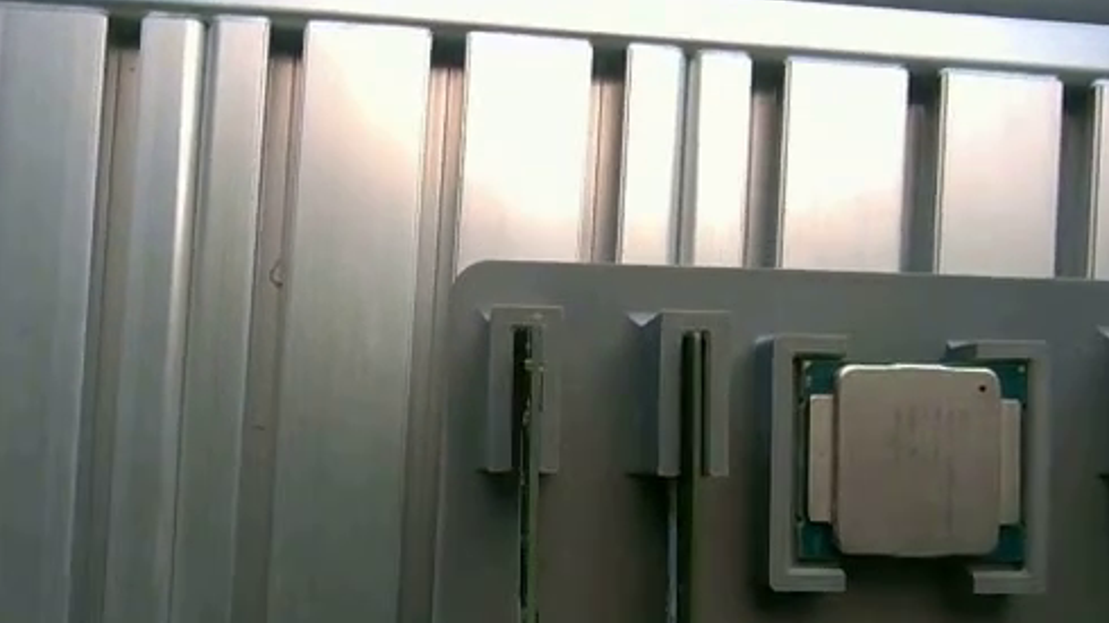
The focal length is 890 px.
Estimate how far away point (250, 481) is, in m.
0.215
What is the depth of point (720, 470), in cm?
18.8
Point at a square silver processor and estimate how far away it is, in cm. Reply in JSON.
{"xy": [920, 429], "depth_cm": 19.8}
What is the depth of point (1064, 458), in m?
0.214
